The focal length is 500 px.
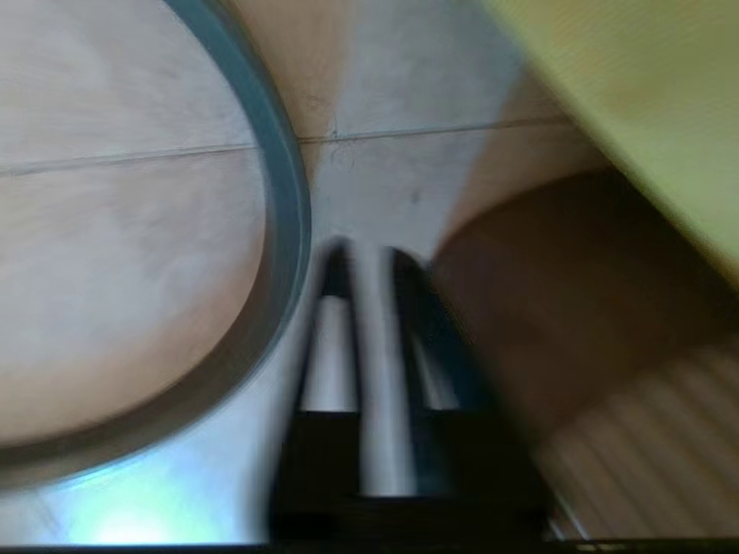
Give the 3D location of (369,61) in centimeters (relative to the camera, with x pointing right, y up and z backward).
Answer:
(0.0, 6.9, -16.0)

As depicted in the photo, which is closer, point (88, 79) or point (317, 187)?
point (88, 79)

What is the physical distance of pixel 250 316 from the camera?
200 millimetres

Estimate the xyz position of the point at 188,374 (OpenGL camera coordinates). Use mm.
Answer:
(-80, -43, -211)

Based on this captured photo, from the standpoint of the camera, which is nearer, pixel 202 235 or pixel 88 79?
pixel 88 79

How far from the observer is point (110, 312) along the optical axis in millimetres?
184

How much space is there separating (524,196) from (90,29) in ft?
0.567

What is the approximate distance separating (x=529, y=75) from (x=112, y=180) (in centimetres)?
15.3

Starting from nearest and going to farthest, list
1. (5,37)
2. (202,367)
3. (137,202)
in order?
(5,37), (137,202), (202,367)

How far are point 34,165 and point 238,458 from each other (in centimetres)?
20.3

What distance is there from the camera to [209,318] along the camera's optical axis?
0.668 ft

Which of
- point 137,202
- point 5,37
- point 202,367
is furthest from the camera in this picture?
point 202,367

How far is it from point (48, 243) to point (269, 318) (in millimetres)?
82

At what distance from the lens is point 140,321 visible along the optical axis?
19.2 cm

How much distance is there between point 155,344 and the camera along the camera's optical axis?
0.203 meters

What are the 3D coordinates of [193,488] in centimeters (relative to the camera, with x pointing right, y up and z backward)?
(-10.5, -12.5, -28.6)

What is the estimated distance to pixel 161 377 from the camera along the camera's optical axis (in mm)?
214

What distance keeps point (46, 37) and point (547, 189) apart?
0.189 m

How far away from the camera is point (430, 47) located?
165 millimetres

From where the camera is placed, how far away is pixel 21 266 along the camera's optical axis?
0.159 metres

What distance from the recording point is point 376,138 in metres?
0.180

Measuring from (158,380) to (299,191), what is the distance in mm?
109
